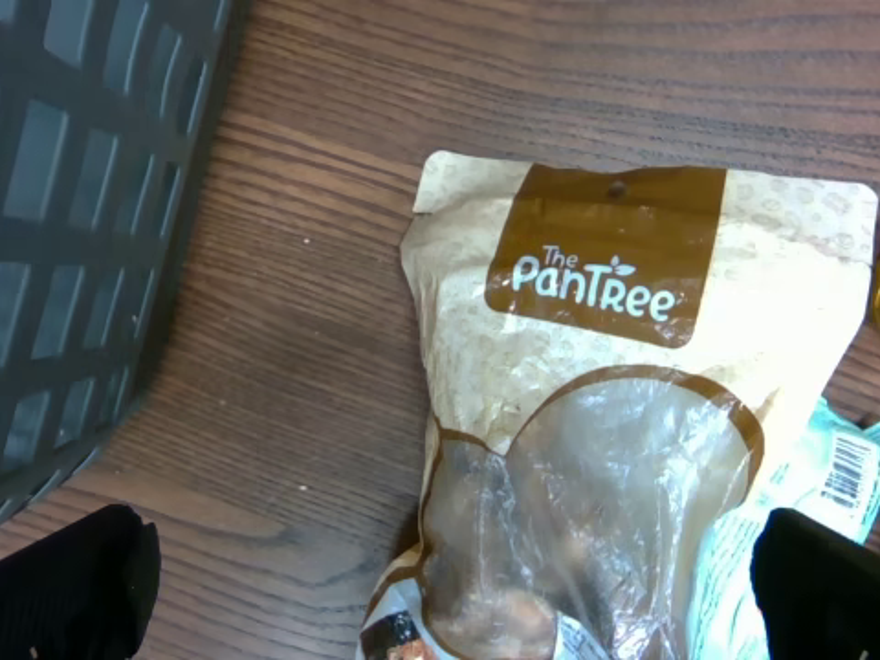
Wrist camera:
Prompt: Is the statement 'the teal packet located at <833, 477> is to the right of the gripper, as the camera sees it' false or true?
Response: true

Prompt: Which way, right or left, should you tell someone standing behind the camera and facing the same way to turn so the tan snack bag located at <638, 296> is straight ahead?
Response: right

Prompt: Suppose a robot must pull the teal packet located at <833, 477>, not push it, so it lines up with the image centre. Which side of the teal packet located at <833, 477> should the gripper hold, right or left?
Response: left

